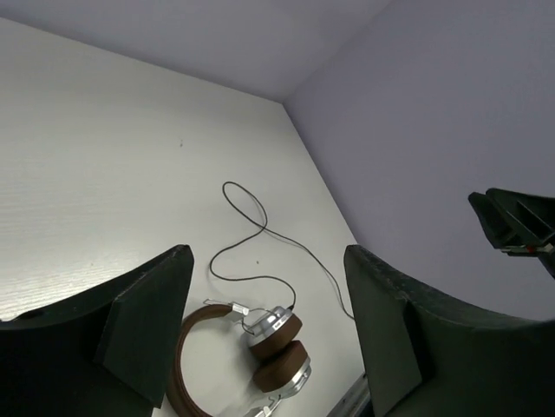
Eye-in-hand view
If I tell you to grab whichever is farther left in the image, which do you take, the headphones seen at (x=284, y=371) or the brown headband seen at (x=179, y=399)?
=> The brown headband
Suppose a coordinate system puts the headphones seen at (x=284, y=371) at a lower x than the brown headband seen at (x=179, y=399). Toward which image side, right or left, does x increase?
=> Left
